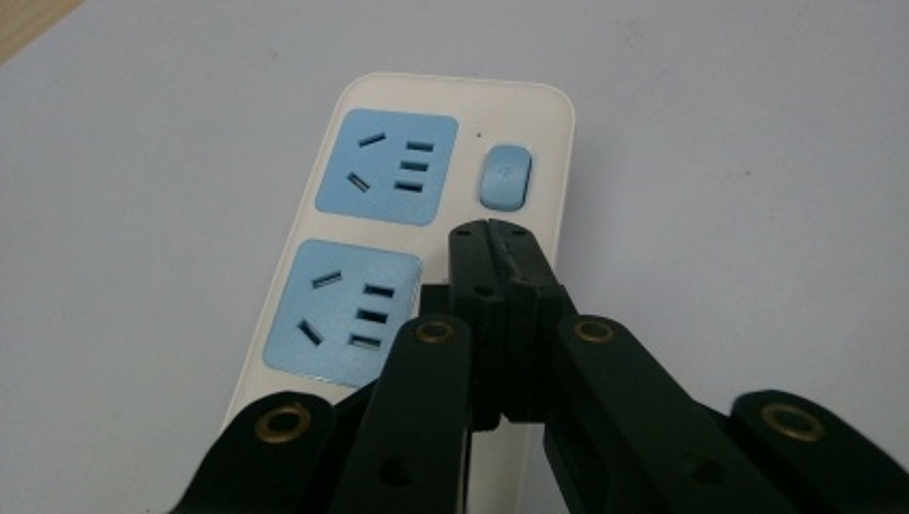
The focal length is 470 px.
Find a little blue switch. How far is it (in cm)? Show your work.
Position in the image: (504, 176)
Endpoints: (484, 174), (528, 181)
Apparent span = √((528 - 484)² + (181 - 174)²) = 45 px
True span ≈ 1.2 cm
Distance from the camera = focal length · true span / apparent span = 470 · 1.2 / 45 = 12.5 cm
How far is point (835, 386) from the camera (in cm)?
12.2
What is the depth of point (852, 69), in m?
0.156
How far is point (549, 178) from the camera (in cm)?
12.3
